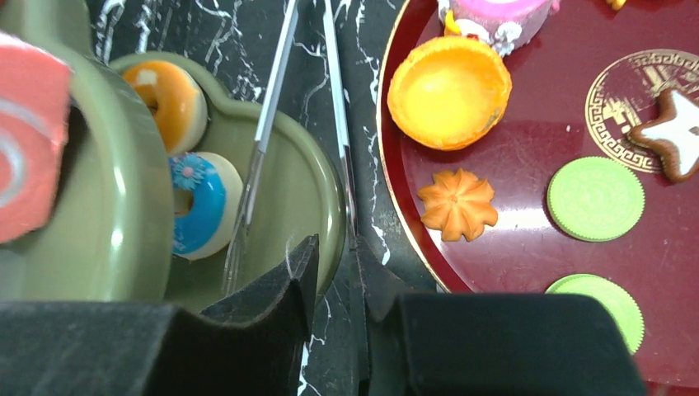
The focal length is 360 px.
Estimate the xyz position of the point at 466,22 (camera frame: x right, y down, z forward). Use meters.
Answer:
(0.064, -0.098, 0.195)

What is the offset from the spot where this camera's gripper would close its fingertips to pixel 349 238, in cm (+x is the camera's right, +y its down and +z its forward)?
(0.8, 0.5, 7.1)

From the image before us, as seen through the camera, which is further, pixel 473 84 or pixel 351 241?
pixel 351 241

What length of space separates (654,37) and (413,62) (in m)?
0.14

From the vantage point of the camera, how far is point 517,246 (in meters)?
0.20

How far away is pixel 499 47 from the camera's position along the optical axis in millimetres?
199

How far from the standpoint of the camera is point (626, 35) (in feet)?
0.66

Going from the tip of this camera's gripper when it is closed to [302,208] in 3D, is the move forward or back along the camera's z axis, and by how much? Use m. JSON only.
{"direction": "forward", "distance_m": 0.076}

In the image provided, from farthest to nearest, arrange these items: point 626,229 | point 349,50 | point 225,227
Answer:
1. point 349,50
2. point 225,227
3. point 626,229

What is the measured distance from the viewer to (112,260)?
0.301 ft

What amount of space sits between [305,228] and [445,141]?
0.322ft

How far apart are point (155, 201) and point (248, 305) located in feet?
0.15

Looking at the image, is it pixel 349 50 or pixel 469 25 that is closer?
pixel 469 25

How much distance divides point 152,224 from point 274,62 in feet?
0.60

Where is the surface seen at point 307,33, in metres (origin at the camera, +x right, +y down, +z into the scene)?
(-0.030, -0.120, 0.254)

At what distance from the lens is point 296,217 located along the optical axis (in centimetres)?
22.6

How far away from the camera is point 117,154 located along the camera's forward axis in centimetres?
9.6

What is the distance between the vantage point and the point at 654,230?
7.17 inches

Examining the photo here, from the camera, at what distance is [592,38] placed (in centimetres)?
20.5

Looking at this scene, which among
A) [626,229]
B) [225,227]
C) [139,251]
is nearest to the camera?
[139,251]

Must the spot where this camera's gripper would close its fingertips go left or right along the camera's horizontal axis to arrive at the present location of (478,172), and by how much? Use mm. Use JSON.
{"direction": "right", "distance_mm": 82}

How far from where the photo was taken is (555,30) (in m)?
0.21

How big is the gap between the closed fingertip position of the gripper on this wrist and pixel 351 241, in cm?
7.0

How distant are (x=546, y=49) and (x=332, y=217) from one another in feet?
0.53

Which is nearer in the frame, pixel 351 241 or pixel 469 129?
pixel 469 129

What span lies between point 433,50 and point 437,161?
2.43 inches

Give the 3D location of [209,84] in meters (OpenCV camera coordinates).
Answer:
(-0.098, -0.082, 0.249)
